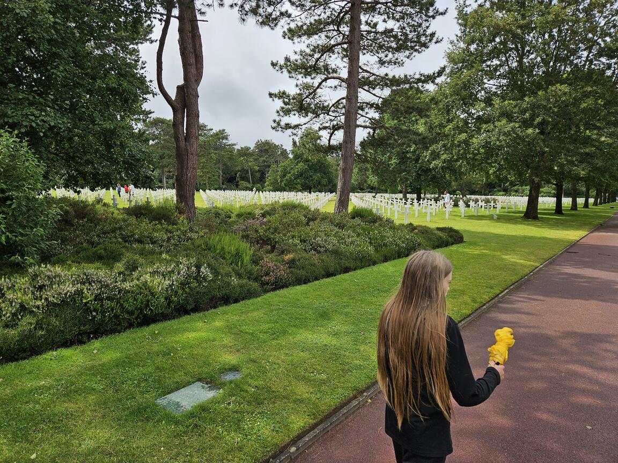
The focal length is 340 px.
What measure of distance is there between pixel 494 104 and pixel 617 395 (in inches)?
888

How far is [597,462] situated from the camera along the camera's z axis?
2758 millimetres

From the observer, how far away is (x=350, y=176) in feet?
51.7

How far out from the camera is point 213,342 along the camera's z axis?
4.60 m

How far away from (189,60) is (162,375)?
31.1 feet

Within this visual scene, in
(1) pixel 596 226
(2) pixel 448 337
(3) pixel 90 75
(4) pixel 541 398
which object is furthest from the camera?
(1) pixel 596 226

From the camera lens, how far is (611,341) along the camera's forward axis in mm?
5098

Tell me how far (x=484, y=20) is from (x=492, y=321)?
76.2 ft

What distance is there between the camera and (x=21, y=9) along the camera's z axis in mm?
6133

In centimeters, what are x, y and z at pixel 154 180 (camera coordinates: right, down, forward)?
(-453, -150, 1005)

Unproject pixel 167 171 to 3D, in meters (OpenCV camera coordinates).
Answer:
(-28.22, -11.89, 68.25)

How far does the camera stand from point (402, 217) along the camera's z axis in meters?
24.2

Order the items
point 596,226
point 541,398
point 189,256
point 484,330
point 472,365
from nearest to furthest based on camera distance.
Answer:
point 541,398 < point 472,365 < point 484,330 < point 189,256 < point 596,226

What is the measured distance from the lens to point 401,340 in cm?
184

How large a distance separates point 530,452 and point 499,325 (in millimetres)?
3186

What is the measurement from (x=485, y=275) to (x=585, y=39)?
21.8 m

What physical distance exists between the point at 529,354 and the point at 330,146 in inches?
569

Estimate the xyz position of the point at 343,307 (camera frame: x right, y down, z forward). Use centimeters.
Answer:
(62, 139, 623)

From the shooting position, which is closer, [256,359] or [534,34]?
[256,359]

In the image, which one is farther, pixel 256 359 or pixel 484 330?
pixel 484 330

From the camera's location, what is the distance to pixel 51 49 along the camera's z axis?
277 inches

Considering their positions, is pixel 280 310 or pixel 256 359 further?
pixel 280 310

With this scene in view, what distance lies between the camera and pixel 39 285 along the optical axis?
15.5 feet
